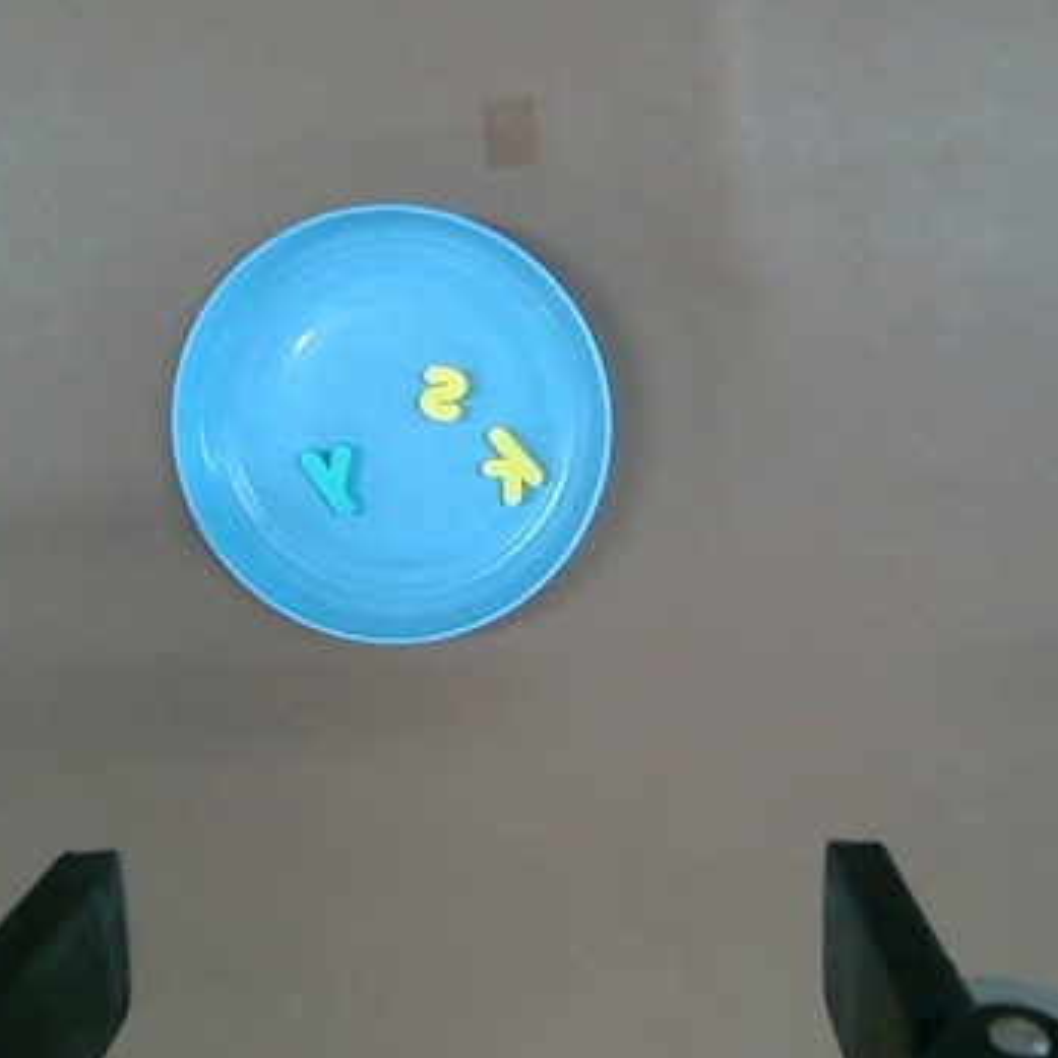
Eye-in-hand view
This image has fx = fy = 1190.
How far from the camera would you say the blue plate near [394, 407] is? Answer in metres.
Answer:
0.547 metres.
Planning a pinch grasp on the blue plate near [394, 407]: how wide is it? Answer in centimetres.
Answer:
19.6 centimetres.
